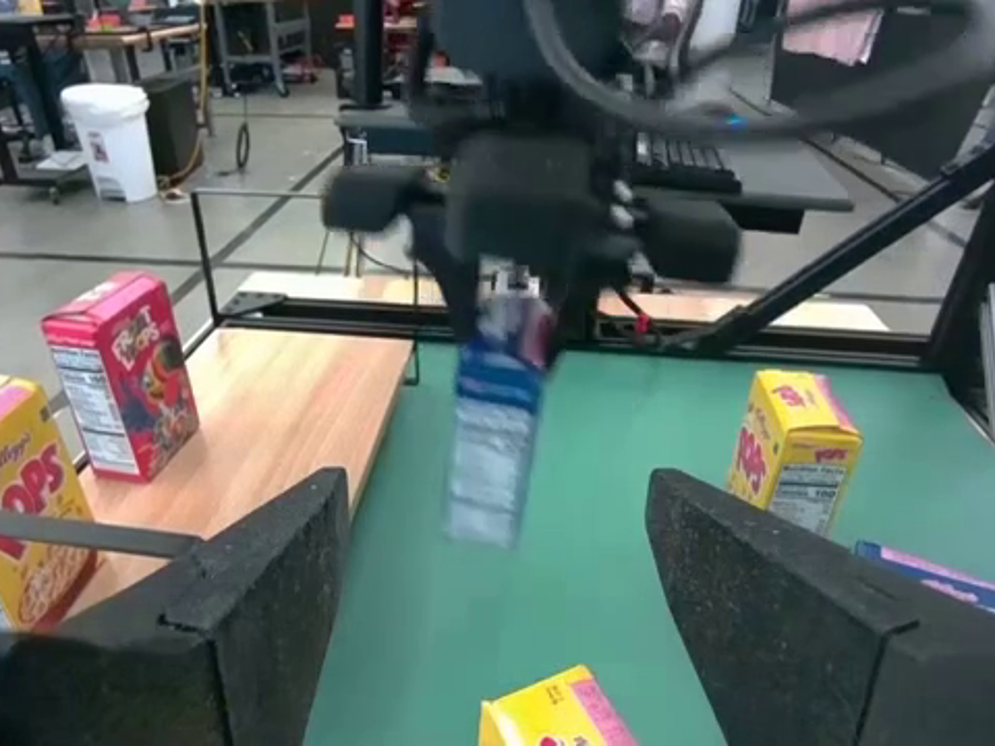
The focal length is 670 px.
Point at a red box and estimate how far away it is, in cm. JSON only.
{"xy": [112, 338], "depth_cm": 40.8}
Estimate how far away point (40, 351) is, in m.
2.397
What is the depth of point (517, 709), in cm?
23.4
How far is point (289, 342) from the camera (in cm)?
63.0
